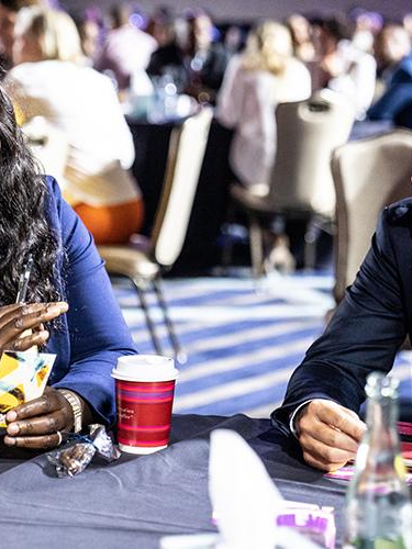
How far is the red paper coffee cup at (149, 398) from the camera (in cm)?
157.2
